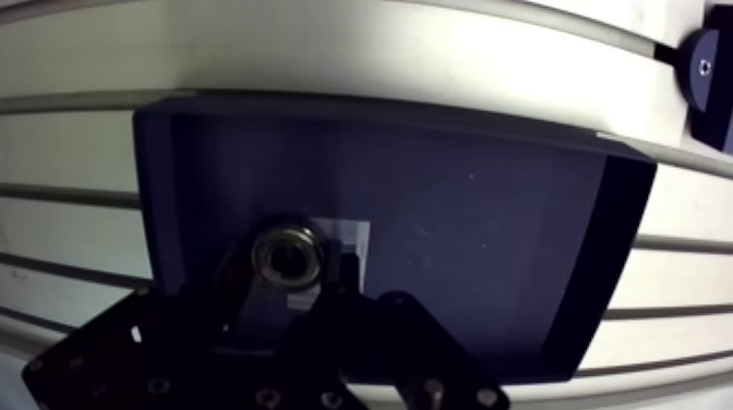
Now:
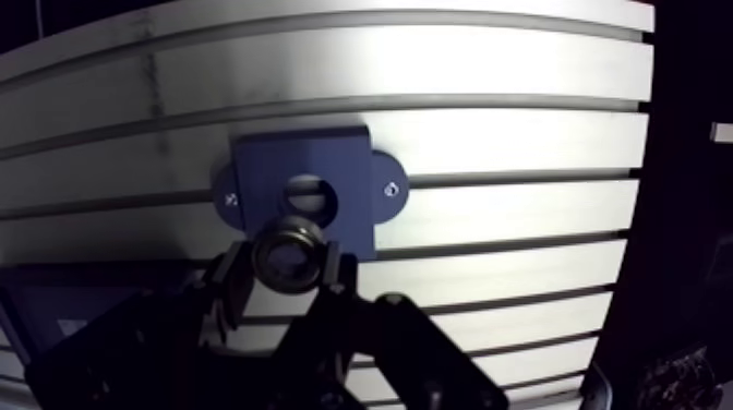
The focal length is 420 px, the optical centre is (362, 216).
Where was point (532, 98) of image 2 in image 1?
out of view
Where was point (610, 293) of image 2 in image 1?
out of view
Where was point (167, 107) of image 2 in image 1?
out of view
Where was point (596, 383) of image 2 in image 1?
out of view
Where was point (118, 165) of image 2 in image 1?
out of view
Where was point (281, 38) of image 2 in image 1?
out of view
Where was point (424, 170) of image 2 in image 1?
out of view
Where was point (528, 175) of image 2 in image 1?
out of view
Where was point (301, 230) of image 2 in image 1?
moved
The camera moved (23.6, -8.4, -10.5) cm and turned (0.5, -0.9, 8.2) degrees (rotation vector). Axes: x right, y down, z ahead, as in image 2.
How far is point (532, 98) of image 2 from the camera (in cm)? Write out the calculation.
In image 1: out of view, so can't triangulate
Estimated depth ≈ 24.2 cm
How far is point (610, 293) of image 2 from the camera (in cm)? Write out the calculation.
In image 1: out of view, so can't triangulate
Estimated depth ≈ 30.2 cm
